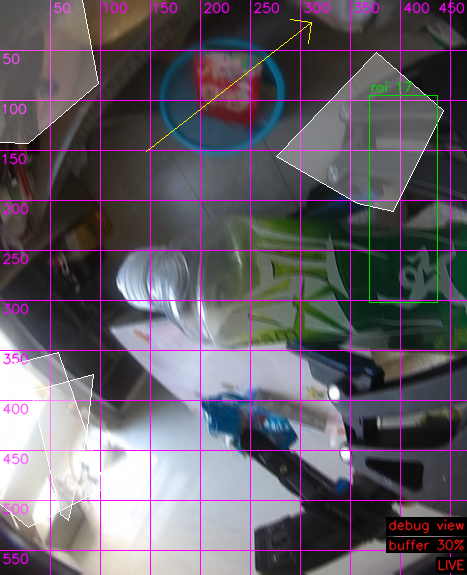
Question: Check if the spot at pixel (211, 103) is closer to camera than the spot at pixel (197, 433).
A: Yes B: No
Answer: A

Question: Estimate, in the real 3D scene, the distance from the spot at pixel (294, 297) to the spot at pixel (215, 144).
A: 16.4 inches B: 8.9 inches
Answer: A

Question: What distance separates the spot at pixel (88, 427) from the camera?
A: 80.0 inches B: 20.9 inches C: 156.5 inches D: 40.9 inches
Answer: D

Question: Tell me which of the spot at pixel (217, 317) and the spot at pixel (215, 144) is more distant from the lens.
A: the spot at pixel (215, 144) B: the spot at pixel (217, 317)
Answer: A

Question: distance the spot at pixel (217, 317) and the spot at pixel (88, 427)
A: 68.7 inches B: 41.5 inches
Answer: A

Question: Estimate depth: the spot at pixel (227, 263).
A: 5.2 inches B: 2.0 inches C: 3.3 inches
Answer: C

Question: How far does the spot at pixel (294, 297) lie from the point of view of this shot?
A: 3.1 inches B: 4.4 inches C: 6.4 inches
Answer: A

